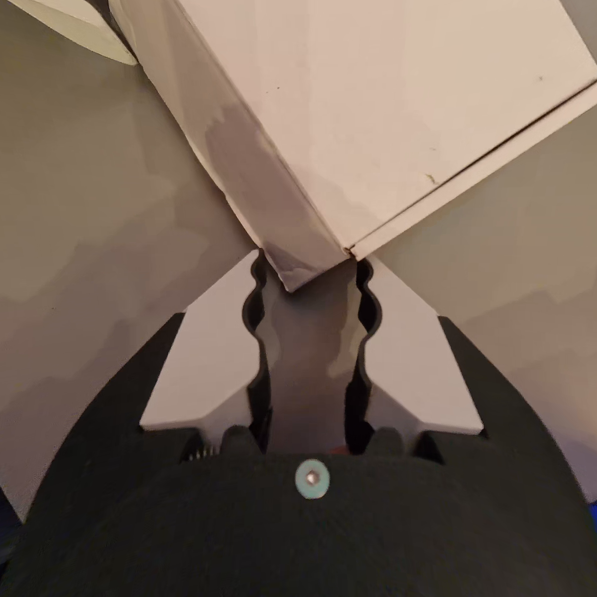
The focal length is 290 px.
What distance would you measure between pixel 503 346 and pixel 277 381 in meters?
0.126

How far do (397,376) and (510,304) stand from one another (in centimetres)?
11.9

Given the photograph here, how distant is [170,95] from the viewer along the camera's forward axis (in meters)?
0.136

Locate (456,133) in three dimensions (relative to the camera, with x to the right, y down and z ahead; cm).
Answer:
(5.4, -5.7, 9.2)

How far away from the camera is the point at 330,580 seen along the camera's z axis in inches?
1.64

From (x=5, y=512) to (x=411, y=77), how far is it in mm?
357

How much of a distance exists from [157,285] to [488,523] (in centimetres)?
16.5

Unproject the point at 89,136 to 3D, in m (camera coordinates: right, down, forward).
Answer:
(-0.112, -0.088, 0.155)

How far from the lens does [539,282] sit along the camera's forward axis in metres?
0.147

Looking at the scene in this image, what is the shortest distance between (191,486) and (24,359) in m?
0.184

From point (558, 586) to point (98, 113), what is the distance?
22.8 cm

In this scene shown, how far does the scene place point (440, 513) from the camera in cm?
4.7

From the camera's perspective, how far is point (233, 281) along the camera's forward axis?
10.9 cm

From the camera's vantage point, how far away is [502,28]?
86 millimetres

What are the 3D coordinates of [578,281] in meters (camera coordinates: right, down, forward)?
(0.149, -0.009, 0.146)

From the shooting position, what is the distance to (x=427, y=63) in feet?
0.294

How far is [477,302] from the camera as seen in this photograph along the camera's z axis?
0.151 m

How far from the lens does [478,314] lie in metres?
0.152
